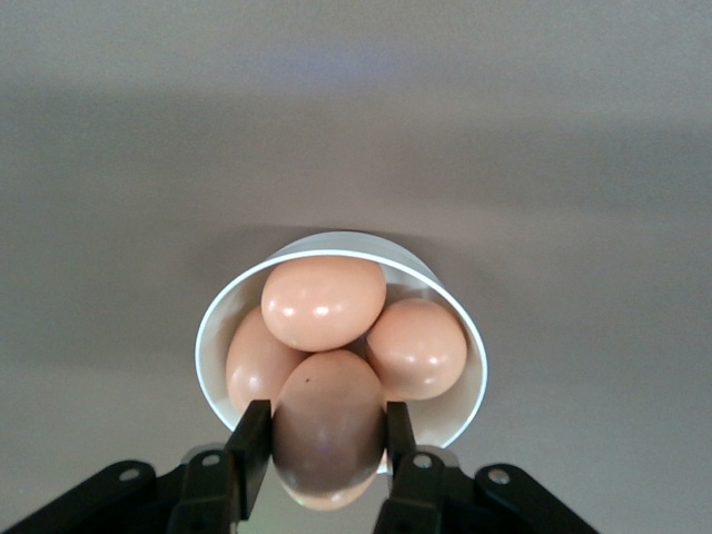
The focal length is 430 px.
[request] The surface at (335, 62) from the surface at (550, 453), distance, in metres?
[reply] 0.243 m
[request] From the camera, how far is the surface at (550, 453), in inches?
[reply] 10.0 in
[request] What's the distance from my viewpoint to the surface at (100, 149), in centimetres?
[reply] 18.5 cm
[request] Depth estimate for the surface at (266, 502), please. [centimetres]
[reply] 29.4 cm
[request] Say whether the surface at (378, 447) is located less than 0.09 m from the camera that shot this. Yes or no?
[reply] no
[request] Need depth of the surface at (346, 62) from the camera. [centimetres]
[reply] 16.3 cm
